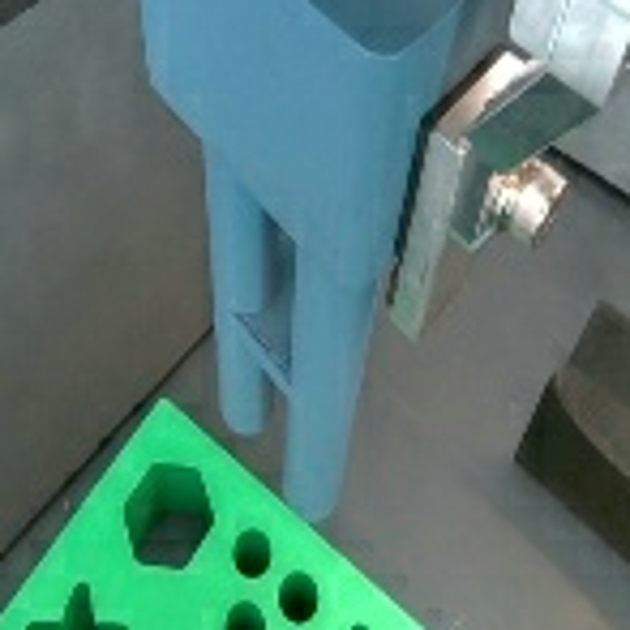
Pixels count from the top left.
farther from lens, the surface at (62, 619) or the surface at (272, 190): the surface at (62, 619)
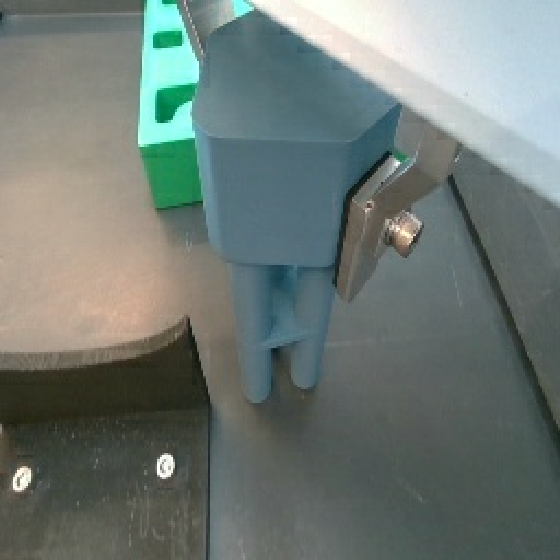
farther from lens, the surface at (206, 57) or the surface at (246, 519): the surface at (246, 519)
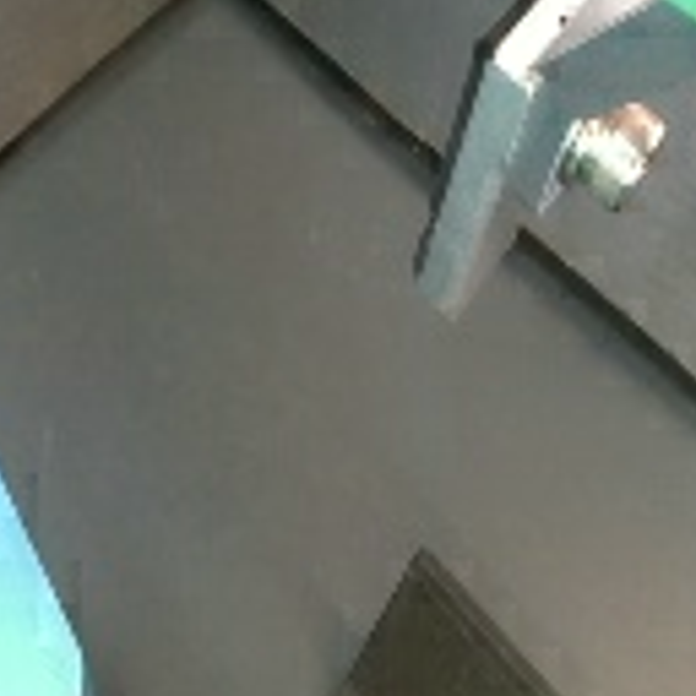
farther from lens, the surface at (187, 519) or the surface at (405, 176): the surface at (405, 176)
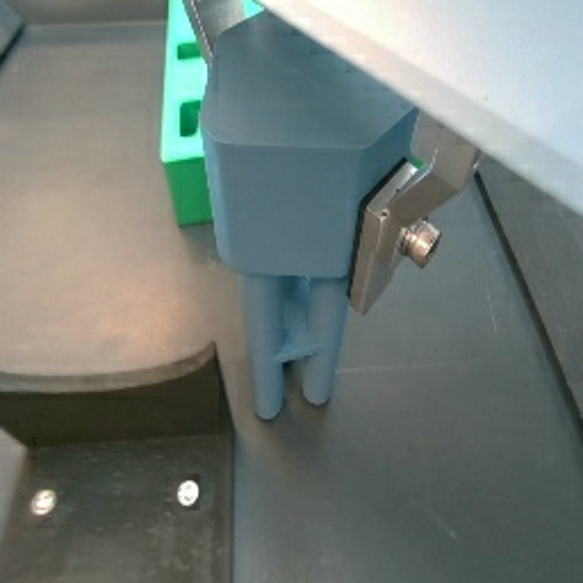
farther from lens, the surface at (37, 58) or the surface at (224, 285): the surface at (37, 58)
